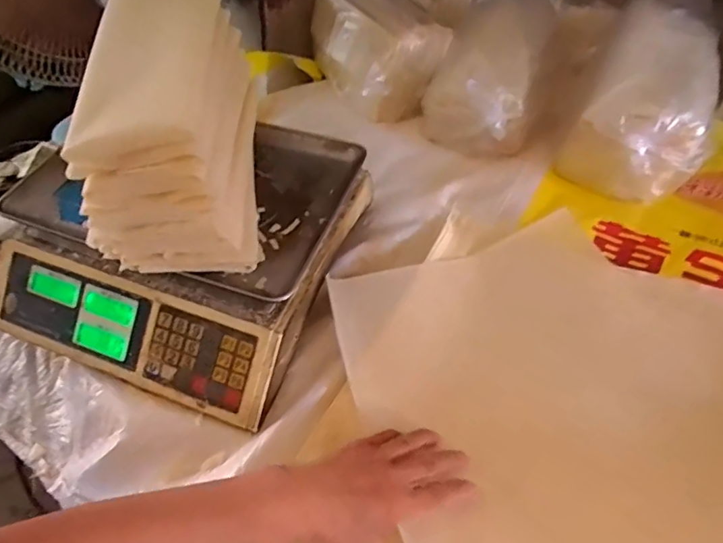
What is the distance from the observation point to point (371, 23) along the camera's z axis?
741 millimetres

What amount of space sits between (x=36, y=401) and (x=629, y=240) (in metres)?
0.704

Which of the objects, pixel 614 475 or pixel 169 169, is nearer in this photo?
pixel 169 169

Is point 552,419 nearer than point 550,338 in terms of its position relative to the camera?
Yes

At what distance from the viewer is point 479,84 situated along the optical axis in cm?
67.1

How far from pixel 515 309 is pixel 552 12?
19.74 inches

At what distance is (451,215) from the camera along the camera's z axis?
645 mm

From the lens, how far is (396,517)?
0.369m

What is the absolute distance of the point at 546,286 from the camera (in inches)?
22.87

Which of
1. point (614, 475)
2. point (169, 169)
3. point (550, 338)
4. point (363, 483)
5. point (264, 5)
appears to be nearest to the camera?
point (363, 483)

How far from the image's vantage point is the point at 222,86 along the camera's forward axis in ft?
1.566

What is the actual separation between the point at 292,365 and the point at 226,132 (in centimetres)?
23.4

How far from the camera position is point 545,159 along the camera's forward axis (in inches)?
28.12

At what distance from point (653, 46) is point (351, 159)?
1.286 feet

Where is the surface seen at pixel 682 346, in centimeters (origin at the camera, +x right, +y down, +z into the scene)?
(31.4, 7.5, 52.5)

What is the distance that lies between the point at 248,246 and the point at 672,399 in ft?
1.376

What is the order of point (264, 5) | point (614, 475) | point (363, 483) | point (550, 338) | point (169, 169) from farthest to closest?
point (264, 5)
point (550, 338)
point (614, 475)
point (169, 169)
point (363, 483)

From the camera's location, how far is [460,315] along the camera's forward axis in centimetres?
55.5

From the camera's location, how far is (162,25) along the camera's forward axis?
17.05 inches

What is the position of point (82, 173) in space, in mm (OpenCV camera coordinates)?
(-237, -83, 418)

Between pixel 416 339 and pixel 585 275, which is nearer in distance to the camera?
pixel 416 339

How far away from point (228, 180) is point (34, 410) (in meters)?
0.345

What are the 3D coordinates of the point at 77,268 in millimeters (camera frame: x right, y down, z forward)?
(-295, -3, 507)
